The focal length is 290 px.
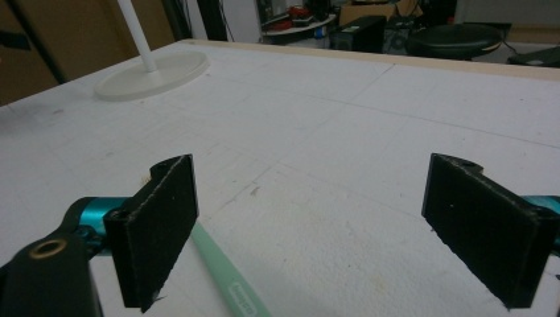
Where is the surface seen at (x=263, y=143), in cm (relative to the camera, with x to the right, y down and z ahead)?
(-1.6, -1.5, 29.1)

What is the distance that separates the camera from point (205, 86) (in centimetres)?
45.6

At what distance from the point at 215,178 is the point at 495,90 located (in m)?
0.30

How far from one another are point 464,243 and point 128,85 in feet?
1.77

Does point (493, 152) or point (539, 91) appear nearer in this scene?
point (493, 152)

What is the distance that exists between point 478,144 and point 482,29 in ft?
3.56

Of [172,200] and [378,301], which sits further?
[378,301]

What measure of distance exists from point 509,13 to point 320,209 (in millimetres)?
1931

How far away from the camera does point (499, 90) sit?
0.971 ft

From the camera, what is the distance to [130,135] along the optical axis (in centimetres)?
35.9

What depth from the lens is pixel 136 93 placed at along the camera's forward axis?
459 millimetres

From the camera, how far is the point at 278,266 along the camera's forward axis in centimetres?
17.6

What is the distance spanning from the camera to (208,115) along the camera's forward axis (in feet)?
1.21

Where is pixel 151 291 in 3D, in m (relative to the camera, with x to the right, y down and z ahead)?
(-0.032, 0.033, 0.071)

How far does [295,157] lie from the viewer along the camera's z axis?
263mm

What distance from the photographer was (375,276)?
160 millimetres

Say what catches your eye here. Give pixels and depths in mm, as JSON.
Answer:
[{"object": "green handle", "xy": [225, 278], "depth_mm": 175}]

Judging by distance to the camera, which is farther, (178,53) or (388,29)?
(388,29)
